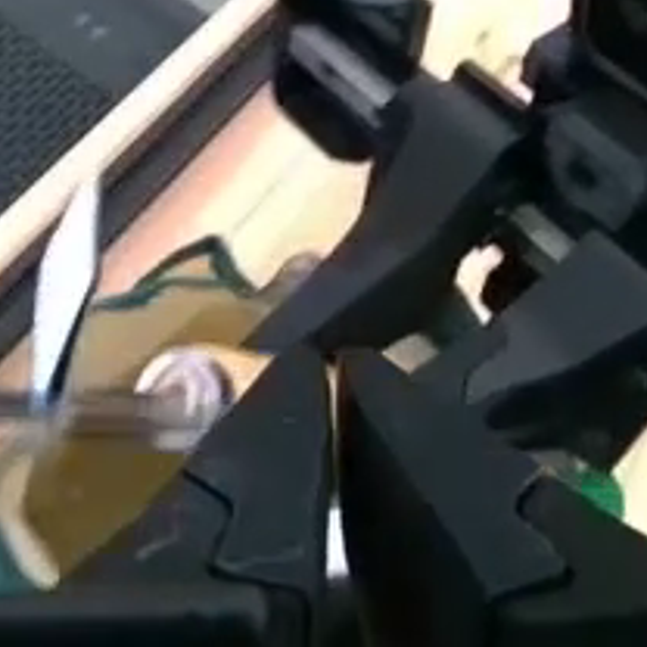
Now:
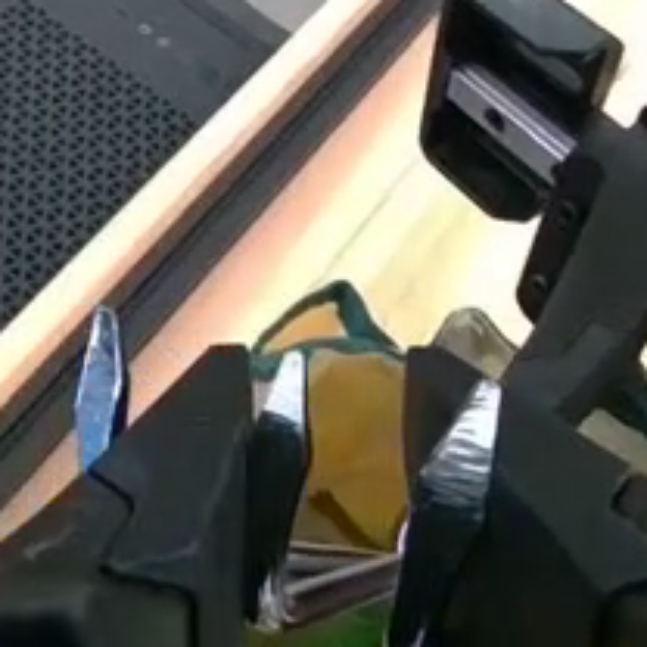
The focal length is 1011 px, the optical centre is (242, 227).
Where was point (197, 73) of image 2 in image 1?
[130, 61]
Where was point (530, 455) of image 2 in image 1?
on the gripper
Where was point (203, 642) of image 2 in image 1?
on the gripper
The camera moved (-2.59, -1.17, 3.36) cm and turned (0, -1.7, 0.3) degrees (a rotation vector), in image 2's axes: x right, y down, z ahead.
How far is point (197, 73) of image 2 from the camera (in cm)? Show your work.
Same point in image 1: (130, 61)
Lens distortion: small
With the camera's turn undone = (130, 61) rotated by (0, 1.7, -0.3) degrees = (159, 62)
Shift in x = 159 - 197 = -38 px
Pixels from centre = 159 - 242 = -83 px
Depth = (focal length * move right - pixels from centre * move ahead) / shift = (1011 * (-2.59) - (-83) * 3.36) / (-38) = (-2618.49 - (-278.88)) / (-38) = -2339.61 / (-38) = 61.6 cm
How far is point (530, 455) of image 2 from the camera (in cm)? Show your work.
Same point in image 1: it moves with the camera, so can't triangulate
Estimated depth: about 7.8 cm
